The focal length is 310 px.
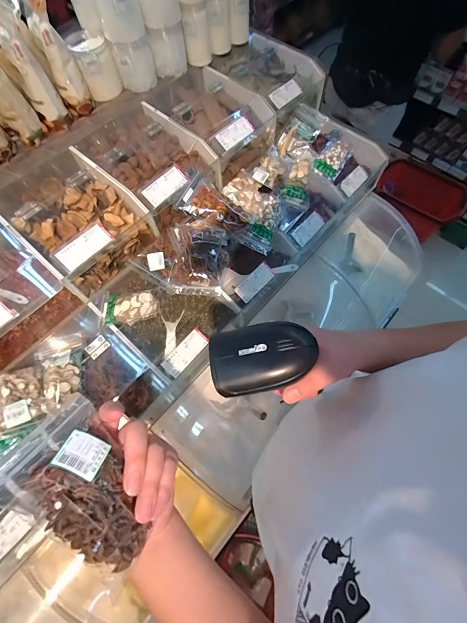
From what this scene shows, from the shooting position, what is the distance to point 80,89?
0.633 m

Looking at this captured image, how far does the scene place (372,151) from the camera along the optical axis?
792 mm

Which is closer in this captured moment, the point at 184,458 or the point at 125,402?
the point at 125,402

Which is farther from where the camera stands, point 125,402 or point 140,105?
point 140,105

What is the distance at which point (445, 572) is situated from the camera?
15.8cm

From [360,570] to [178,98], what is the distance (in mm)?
890

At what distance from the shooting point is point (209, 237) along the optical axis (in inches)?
23.42

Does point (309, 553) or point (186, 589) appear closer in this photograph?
point (309, 553)

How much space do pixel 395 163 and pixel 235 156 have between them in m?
1.383

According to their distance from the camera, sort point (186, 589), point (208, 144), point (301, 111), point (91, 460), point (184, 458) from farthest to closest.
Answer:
point (184, 458)
point (301, 111)
point (208, 144)
point (186, 589)
point (91, 460)

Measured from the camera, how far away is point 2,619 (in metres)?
0.816

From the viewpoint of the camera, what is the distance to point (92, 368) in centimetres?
60.2

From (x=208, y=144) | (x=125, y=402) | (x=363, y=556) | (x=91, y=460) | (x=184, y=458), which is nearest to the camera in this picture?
(x=363, y=556)

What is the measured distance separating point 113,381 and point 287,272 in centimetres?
41.8

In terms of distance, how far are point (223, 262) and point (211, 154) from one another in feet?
0.791

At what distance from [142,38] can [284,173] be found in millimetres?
417

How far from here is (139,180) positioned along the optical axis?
660 millimetres

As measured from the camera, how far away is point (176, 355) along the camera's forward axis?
598mm

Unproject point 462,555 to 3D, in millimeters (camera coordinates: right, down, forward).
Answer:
(117, 123, 157)

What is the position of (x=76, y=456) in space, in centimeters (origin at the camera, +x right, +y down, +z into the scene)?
(-12.7, 11.7, 26.5)

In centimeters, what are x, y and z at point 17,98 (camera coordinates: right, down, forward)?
(-40.6, -40.5, 58.5)

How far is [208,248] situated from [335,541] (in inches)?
19.45

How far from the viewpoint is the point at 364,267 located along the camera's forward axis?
1.012 m
